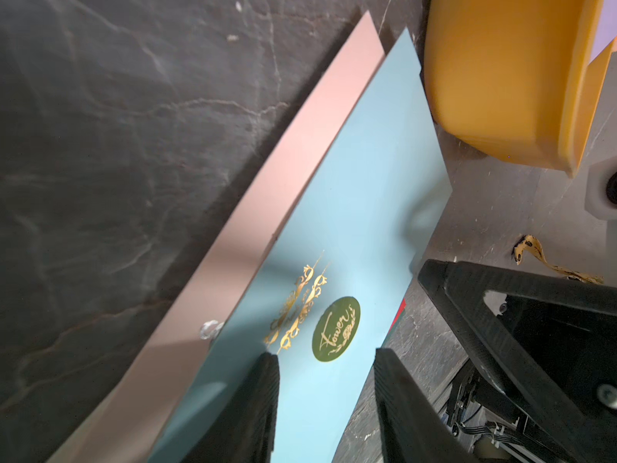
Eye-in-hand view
If the pink envelope at (117,435) is ranked as more distant from the camera than the light blue paper envelope at (361,224), is that ranking wrong or correct?

wrong

Does moving the pink envelope at (117,435) leftward, as the camera sees it, eat into the gap between it and the light blue paper envelope at (361,224)?

no

If a tool must reach the light blue paper envelope at (361,224) from the side not facing the pink envelope at (117,435), is that left or right, from the camera's view?

right

